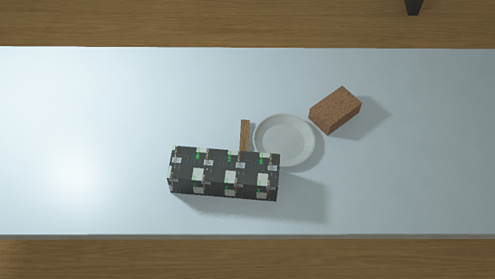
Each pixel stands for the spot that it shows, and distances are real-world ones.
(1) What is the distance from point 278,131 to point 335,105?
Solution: 155 mm
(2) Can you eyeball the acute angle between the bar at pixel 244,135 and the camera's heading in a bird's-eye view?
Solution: 1 deg
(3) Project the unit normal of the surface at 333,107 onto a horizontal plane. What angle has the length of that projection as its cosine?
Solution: 90 deg
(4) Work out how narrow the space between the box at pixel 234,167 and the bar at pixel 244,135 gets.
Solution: 29 mm
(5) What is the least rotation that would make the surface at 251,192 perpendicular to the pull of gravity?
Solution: 90 deg
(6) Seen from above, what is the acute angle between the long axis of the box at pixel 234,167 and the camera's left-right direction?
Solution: 5 deg
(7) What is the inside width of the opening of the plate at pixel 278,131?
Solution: 147 mm
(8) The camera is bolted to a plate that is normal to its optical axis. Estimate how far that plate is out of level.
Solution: 32 deg
